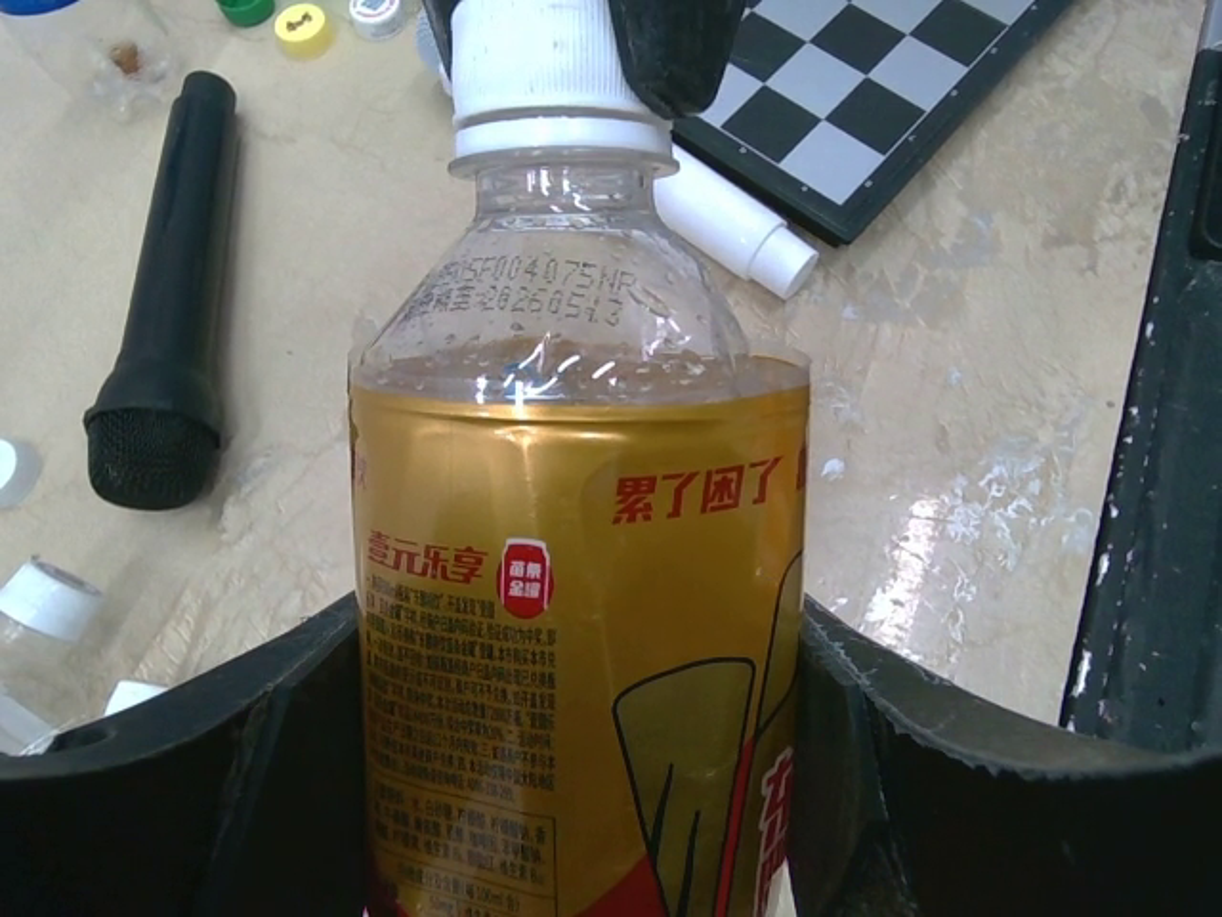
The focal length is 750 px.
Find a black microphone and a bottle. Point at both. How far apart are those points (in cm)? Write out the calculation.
Black microphone: pixel (155, 419), depth ≈ 29.2 cm
Bottle: pixel (579, 444), depth ≈ 8.2 cm
Offset across the image ≈ 18.1 cm
Depth offset = 29.2 - 8.2 = 21.0 cm
Distance = √(offset across the image² + depth offset²) = √(18.1² + 21.0²) = 27.7 cm
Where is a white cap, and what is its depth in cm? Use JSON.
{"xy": [44, 597], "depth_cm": 26.0}
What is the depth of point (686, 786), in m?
0.09
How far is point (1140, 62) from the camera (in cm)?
38.1
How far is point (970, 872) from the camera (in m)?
0.06
